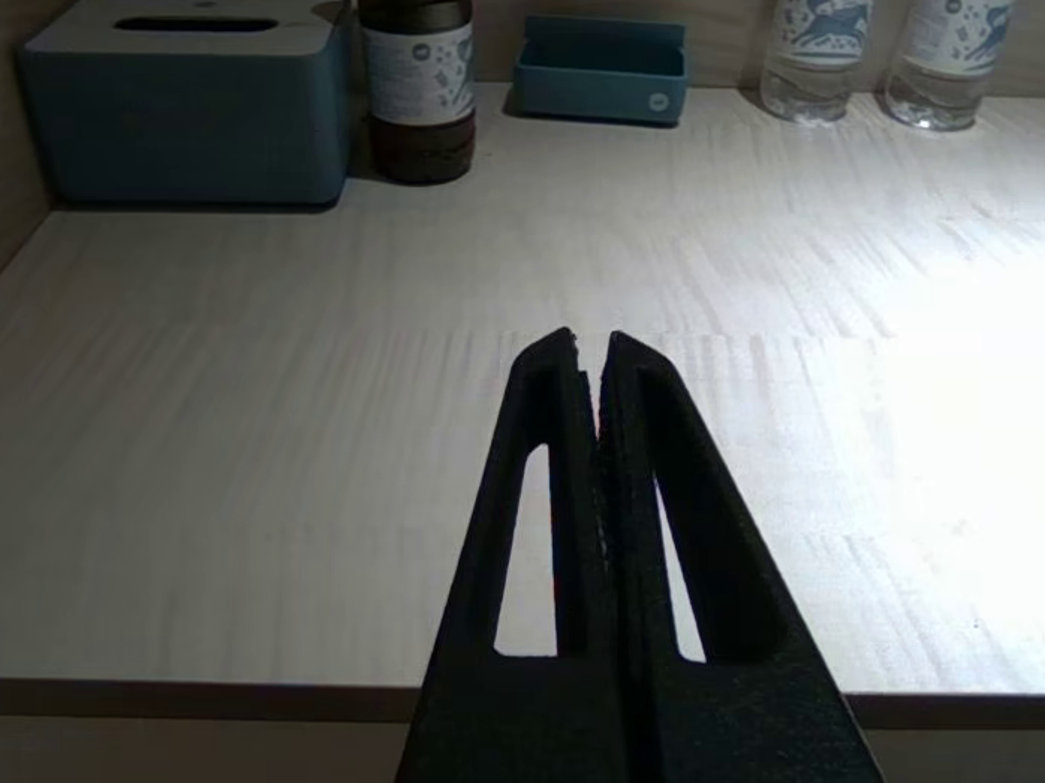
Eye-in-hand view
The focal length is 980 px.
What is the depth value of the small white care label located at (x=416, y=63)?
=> About 539mm
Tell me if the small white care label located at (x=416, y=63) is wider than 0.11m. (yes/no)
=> No
